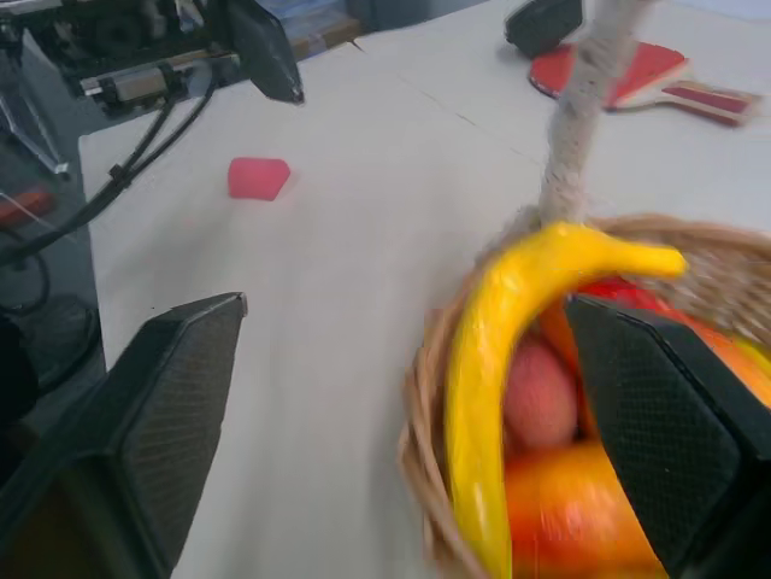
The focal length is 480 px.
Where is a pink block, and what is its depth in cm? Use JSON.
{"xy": [253, 177], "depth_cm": 45.0}
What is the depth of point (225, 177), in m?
0.483
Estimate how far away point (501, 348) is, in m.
0.191
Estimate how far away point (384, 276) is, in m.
0.356
